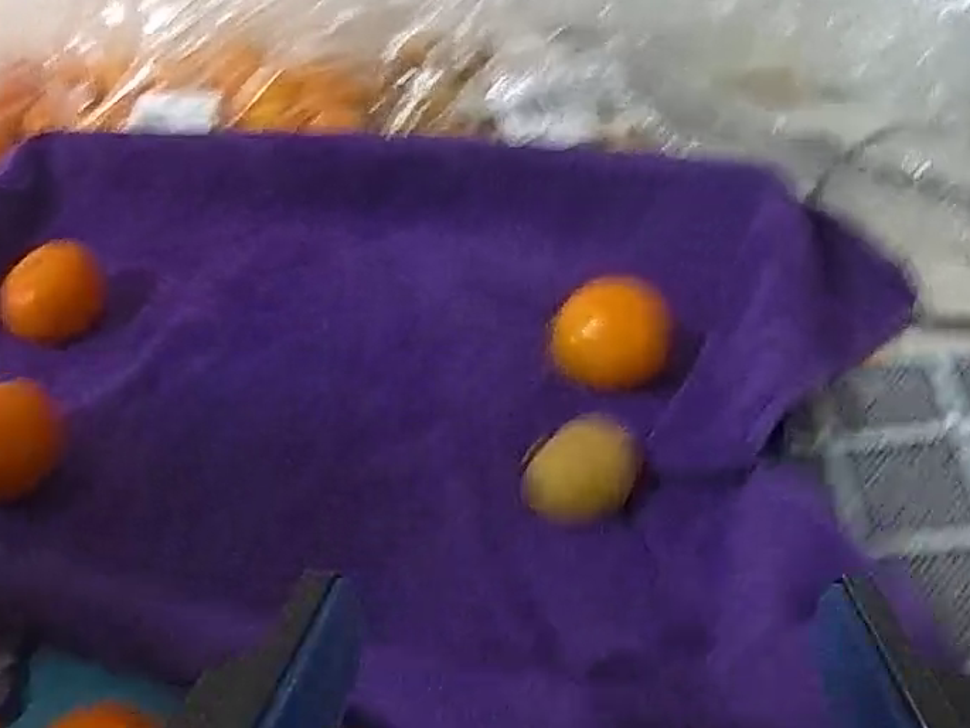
What distance is there between the purple towel at (x=315, y=374) and the yellow-green fruit at (x=582, y=476)? (in cm) Just the number.
10.4

Of the purple towel and the yellow-green fruit at (x=582, y=476), which lies nearer to the camera?
yellow-green fruit

Is the yellow-green fruit at (x=582, y=476) more than 5 centimetres wide, edge to edge?
No

